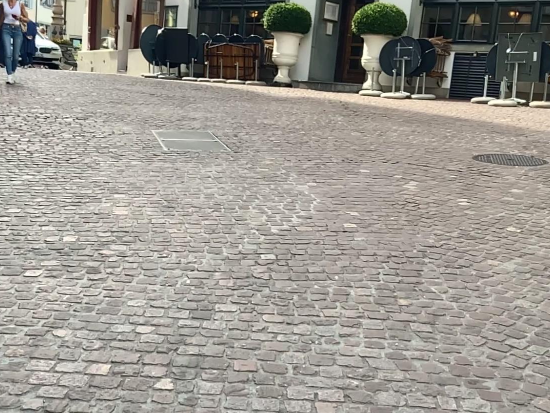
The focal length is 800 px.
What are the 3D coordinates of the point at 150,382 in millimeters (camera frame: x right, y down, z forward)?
(-464, 658, 2959)

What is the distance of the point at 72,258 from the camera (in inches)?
174

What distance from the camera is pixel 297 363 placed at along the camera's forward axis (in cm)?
322

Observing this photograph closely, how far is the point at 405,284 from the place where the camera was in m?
4.36

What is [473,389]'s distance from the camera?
3.07m

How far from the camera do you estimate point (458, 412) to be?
113 inches

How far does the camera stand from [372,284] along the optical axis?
14.2 ft

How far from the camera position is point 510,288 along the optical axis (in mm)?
4338

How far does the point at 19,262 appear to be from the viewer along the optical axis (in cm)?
429

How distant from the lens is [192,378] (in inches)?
119
